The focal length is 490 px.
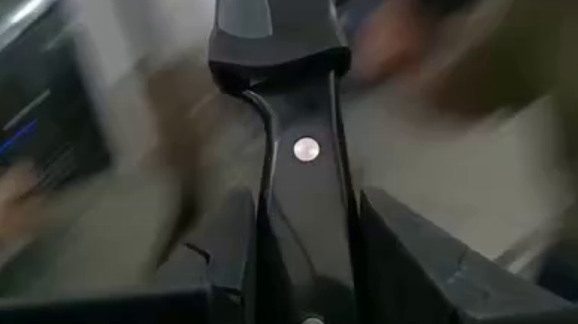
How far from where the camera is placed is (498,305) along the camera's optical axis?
6.1cm

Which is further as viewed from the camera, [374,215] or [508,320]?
[374,215]

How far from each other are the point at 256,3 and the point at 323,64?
0.02 meters

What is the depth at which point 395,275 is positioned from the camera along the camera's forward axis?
0.274 feet

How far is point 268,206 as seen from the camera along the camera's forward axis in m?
0.09

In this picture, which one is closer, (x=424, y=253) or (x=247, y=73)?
(x=424, y=253)

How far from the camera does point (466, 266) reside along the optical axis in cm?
7.1

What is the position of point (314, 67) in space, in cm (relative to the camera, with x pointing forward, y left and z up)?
(11.2, -0.6, 2.2)

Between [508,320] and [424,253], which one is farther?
[424,253]

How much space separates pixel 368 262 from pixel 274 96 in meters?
0.04

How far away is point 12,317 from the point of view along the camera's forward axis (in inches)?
1.40

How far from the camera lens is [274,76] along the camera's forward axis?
0.368 ft

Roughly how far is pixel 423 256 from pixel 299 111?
1.78 inches

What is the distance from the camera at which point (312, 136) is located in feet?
0.34

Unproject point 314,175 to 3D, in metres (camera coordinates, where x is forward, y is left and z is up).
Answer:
(0.101, -0.005, -0.003)

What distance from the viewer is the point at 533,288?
0.218ft

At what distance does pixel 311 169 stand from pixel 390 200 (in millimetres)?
17

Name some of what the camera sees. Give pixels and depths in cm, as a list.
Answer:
- black-handled steel knife (280, 33): 11.4 cm
